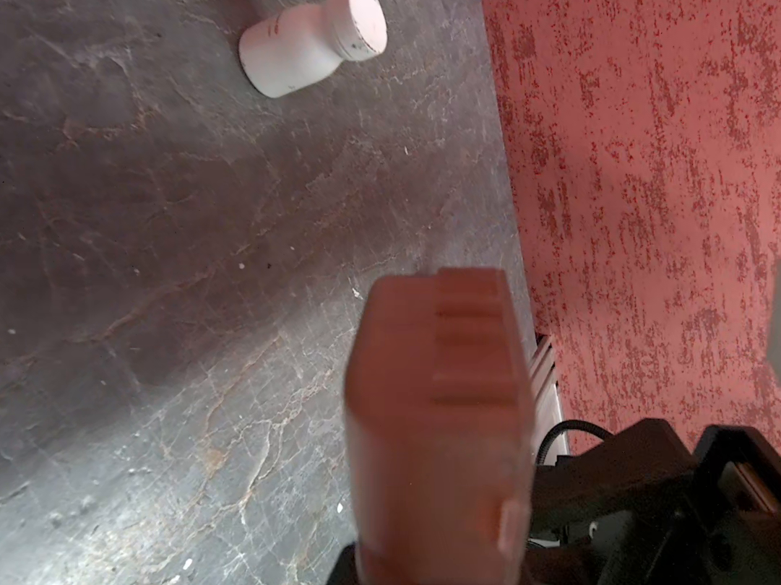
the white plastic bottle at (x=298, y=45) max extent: 7.8 centimeters
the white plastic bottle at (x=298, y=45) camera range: 24.2 centimeters
